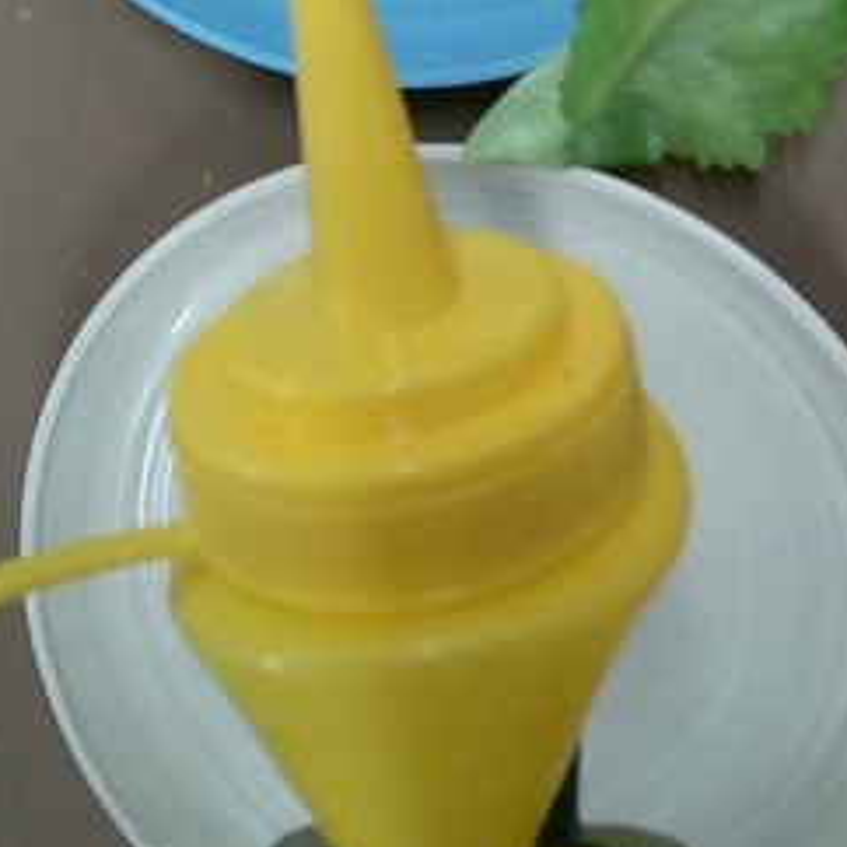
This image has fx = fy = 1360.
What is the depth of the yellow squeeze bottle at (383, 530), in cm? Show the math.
Actual span ~ 3.6 cm
Opposite edges: (183, 473), (641, 604)
Span in the image = sqrt((641 - 183)**2 + (604 - 473)**2) = 476 px
Depth = focal length * actual span / span in the image = 1360 * 3.6 / 476 = 10.3 cm
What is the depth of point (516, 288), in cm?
10.6
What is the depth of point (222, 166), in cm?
30.0
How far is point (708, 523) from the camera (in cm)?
29.0
